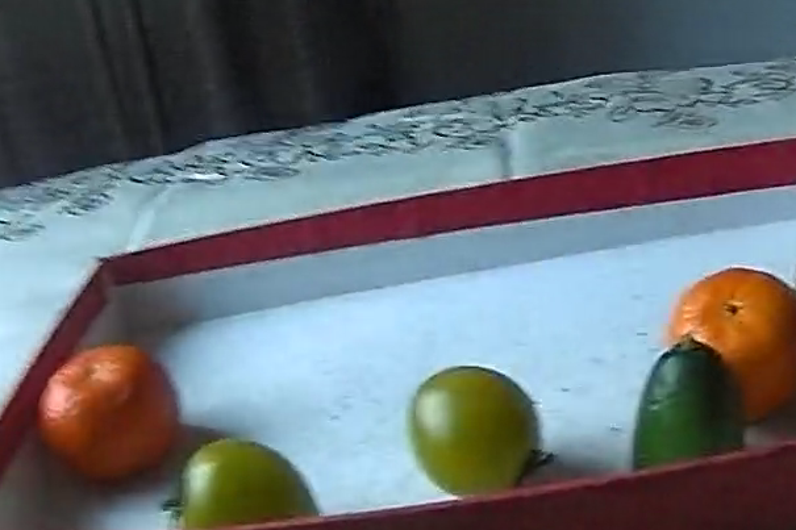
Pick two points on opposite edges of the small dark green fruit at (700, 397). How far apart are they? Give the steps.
True size ~ 2.7 cm
Edge pixels: (636, 409), (739, 391)
Apparent size = sqrt((739 - 636)**2 + (409 - 391)**2) = 105 px
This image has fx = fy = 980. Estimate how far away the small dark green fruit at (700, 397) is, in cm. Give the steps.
Depth = focal length * true size / apparent size = 980 * 2.7 / 105 = 25.2 cm
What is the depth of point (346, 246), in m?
0.378
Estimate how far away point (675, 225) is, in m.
0.388
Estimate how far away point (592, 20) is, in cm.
124.8
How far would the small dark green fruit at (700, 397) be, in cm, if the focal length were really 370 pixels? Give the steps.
Depth = focal length * true size / apparent size = 370 * 2.7 / 105 = 9.5 cm
